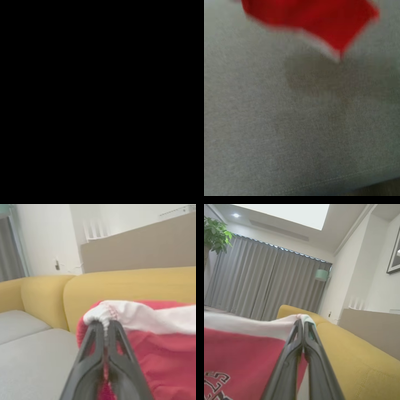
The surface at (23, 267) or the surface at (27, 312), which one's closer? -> the surface at (27, 312)
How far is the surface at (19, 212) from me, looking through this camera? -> roughly 2.88 m
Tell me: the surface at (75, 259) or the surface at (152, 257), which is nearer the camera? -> the surface at (152, 257)
